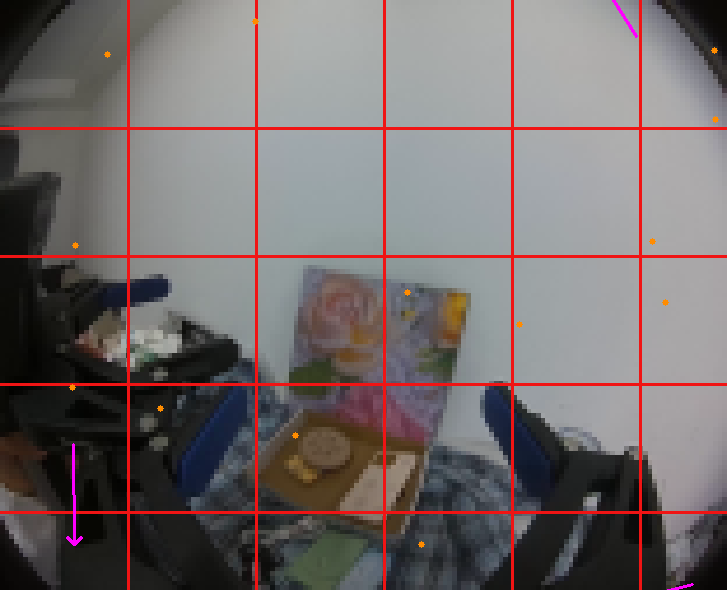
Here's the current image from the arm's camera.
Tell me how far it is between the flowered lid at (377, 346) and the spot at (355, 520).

11.0 inches

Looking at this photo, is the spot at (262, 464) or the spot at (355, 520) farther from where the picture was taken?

The spot at (262, 464)

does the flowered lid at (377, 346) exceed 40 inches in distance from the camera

No

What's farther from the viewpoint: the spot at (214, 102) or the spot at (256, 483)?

The spot at (214, 102)

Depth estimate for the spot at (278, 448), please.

16.3 inches

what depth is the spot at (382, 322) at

18.1 inches

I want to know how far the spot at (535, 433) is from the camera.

2.7 inches

